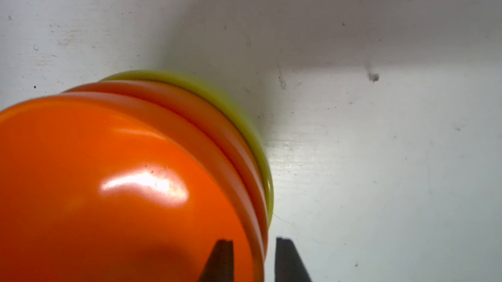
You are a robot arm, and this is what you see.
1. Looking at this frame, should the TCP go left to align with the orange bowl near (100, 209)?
Yes
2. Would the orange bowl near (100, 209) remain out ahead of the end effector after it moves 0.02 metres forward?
Yes
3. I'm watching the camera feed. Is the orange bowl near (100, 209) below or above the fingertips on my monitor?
Above
